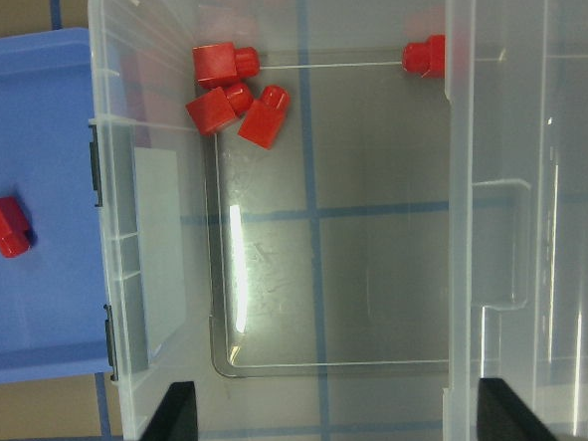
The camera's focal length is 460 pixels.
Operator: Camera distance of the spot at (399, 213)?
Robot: 45.8 centimetres
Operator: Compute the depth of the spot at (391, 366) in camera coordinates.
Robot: 47.6 centimetres
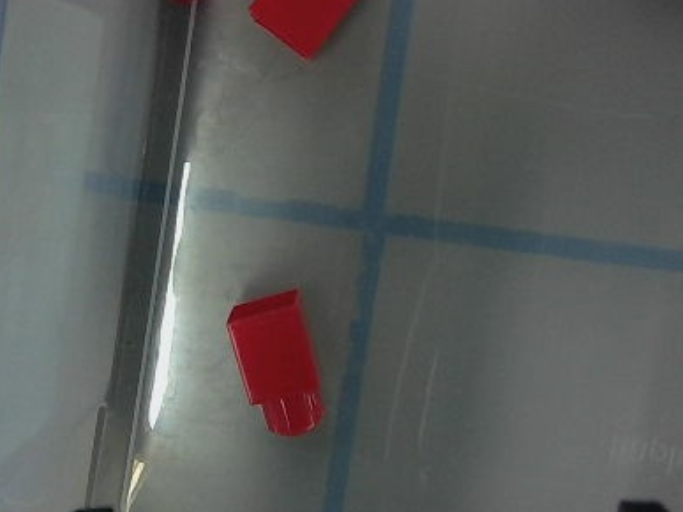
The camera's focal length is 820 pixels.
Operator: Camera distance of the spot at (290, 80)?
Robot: 35.4 centimetres
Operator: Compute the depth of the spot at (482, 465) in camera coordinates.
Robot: 38.8 centimetres
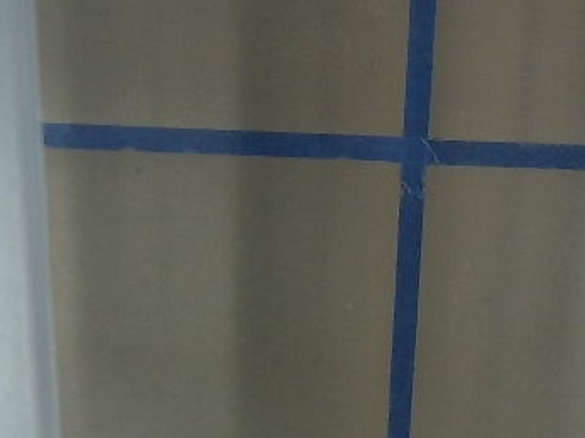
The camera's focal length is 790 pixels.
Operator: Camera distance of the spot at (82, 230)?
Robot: 33.8 centimetres
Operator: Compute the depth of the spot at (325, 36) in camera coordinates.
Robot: 31.0 centimetres
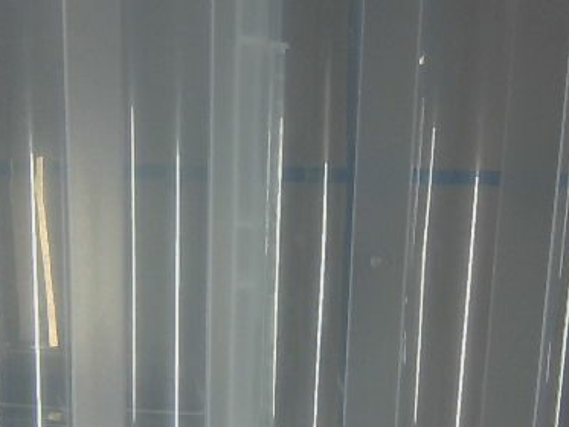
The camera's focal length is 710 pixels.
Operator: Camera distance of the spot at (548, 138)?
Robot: 41.3 centimetres
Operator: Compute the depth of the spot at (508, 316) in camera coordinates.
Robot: 42.4 centimetres
